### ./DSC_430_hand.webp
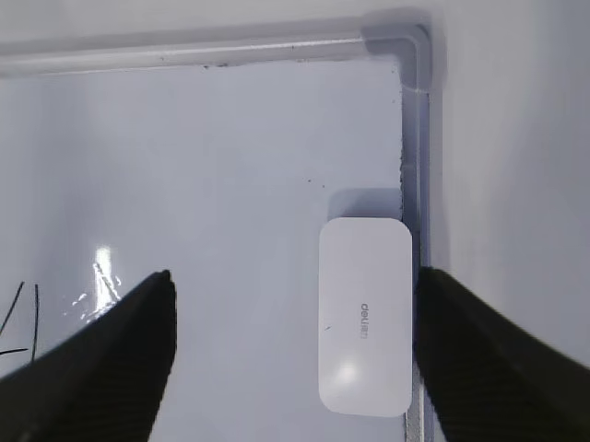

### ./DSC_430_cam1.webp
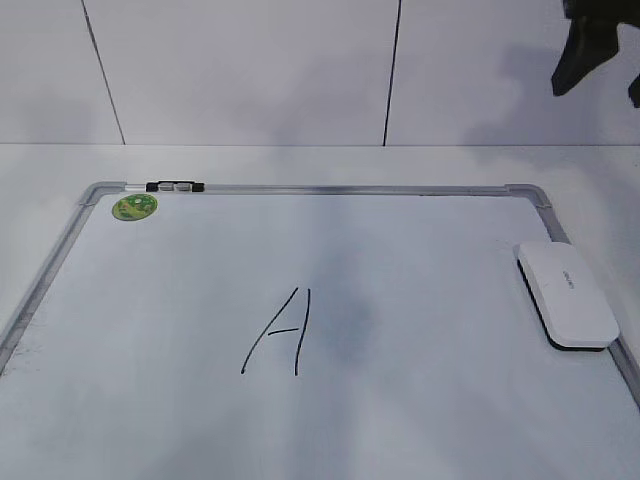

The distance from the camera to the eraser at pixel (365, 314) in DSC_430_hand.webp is 12.1 inches.
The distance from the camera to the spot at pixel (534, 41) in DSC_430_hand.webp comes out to 12.3 inches.
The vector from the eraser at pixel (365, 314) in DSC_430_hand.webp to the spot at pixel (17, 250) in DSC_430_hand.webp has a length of 11.3 inches.
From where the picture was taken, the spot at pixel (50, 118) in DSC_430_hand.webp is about 14.6 inches away.
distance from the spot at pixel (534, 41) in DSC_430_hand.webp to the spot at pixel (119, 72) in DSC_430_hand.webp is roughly 12.0 inches
